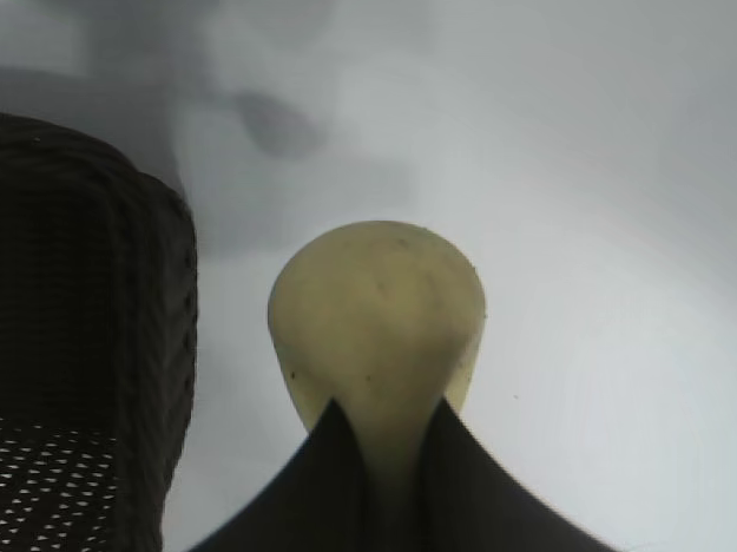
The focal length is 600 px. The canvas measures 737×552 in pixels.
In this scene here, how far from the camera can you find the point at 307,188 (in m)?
0.34

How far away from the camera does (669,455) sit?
322mm

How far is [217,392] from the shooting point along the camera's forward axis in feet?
1.14

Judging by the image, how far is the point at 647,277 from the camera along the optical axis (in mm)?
319

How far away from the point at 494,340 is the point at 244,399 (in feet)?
0.47

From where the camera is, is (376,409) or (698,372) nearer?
(376,409)

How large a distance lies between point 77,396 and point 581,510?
0.29 meters

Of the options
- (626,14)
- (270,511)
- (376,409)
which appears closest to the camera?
(270,511)

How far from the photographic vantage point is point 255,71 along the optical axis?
336mm

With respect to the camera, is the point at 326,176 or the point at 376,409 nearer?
the point at 376,409

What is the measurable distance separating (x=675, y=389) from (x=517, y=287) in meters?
0.10

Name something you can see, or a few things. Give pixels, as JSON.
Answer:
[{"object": "pastry", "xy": [377, 317]}]

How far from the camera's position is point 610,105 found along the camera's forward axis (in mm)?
315

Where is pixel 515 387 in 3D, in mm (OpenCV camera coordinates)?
(80, 60, 329)

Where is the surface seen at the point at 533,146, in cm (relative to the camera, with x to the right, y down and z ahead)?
(8.8, -6.9, 32.1)

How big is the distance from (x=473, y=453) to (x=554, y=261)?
252 millimetres

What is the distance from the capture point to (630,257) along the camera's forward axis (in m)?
0.32

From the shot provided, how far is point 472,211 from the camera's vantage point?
0.33m
